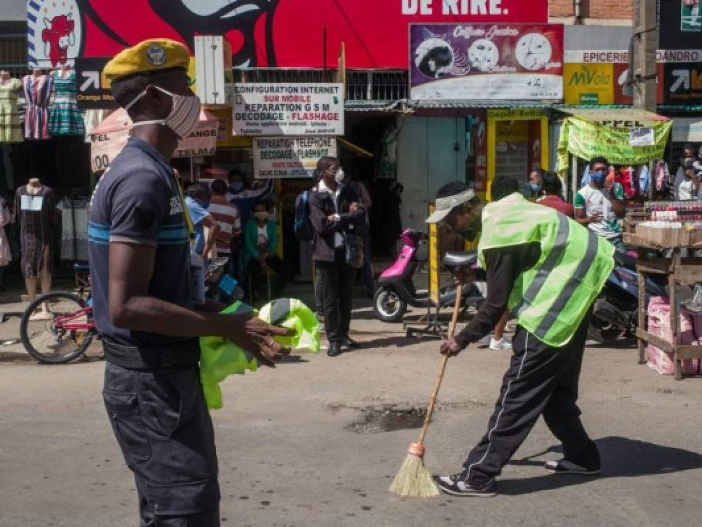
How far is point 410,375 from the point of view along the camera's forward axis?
8.30 meters

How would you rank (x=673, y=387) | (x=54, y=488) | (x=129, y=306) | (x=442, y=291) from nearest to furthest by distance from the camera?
(x=129, y=306), (x=54, y=488), (x=673, y=387), (x=442, y=291)

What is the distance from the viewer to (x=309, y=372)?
8.44 m

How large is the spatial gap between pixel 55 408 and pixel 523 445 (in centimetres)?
345

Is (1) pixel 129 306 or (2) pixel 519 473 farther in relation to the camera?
(2) pixel 519 473

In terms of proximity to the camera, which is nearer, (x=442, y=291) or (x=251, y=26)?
(x=442, y=291)

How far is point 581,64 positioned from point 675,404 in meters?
8.11

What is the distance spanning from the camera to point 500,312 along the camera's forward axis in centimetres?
496

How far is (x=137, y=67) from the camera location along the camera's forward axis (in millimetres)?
2977

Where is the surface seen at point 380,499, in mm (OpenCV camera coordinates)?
(157, 1238, 5176)

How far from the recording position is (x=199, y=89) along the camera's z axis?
36.2 feet

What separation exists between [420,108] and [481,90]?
87 centimetres

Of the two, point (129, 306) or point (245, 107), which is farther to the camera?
point (245, 107)

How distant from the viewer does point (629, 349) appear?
9305 mm

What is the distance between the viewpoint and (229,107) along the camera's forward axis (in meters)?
11.6

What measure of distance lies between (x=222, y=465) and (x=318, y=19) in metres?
9.70

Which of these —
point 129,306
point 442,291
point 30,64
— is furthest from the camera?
point 30,64

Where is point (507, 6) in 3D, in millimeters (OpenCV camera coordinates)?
(2309, -3779, 14531)

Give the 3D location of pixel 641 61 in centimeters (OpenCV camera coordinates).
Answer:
(328, -228, 1115)

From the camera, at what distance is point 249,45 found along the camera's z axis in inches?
560

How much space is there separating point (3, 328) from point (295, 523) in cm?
704

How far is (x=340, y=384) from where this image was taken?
26.2 feet

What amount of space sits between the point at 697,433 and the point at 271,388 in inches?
127
